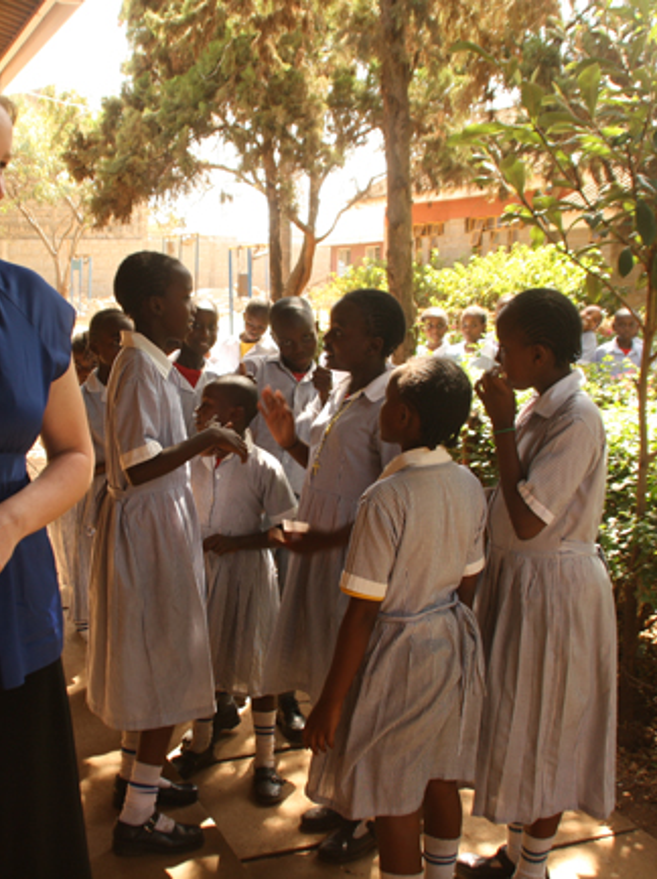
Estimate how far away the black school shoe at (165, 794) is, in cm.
306.4
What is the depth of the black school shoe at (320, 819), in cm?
291.2
